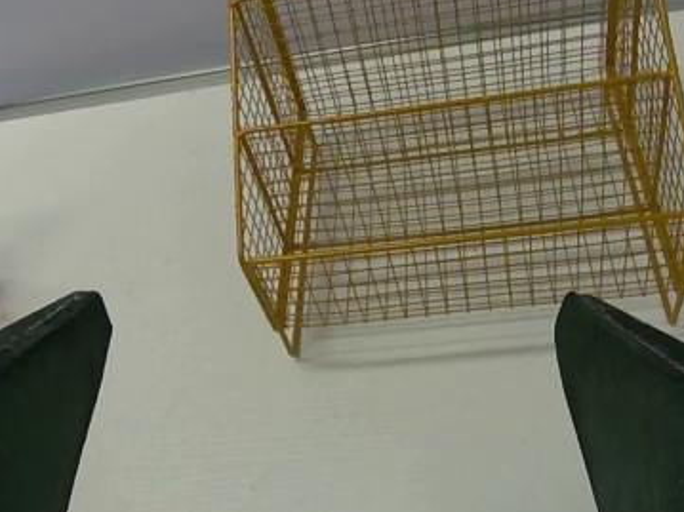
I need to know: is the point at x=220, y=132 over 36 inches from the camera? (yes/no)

no

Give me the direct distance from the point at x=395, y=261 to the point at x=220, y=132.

~9.2 inches

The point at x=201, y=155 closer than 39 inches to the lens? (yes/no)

yes

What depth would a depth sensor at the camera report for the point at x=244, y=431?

~19.7 inches

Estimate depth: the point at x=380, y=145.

~24.8 inches

